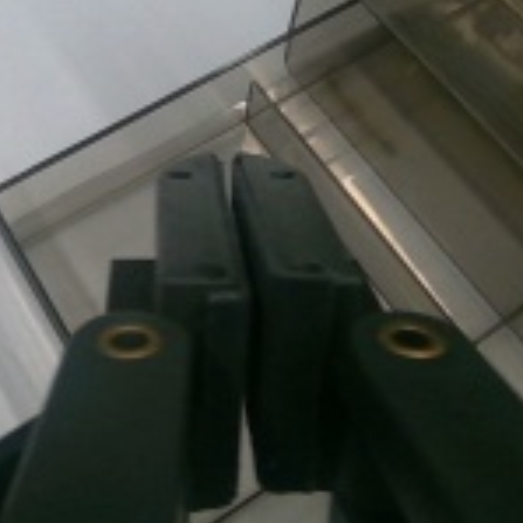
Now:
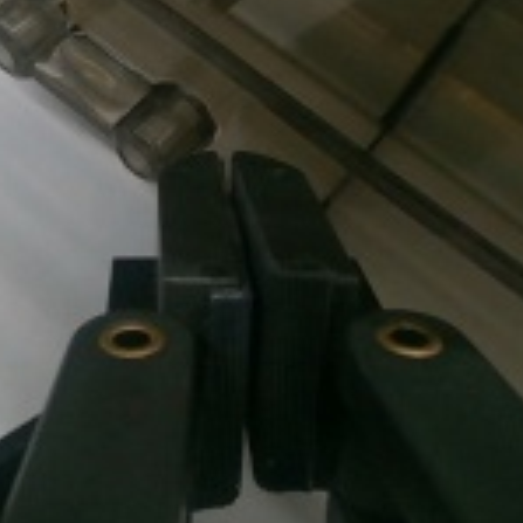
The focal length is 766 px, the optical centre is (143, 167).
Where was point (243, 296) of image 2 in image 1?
on the gripper
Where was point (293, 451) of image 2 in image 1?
on the gripper
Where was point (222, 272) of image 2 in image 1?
on the gripper
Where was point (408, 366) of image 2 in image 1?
on the gripper
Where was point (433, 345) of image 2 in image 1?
on the gripper
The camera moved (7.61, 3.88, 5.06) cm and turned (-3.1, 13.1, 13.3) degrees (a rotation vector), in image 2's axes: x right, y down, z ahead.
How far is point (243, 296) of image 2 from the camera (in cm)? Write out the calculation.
In image 1: it moves with the camera, so can't triangulate
Estimated depth: about 6.8 cm
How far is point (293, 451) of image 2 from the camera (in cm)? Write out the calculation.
In image 1: it moves with the camera, so can't triangulate
Estimated depth: about 7.0 cm
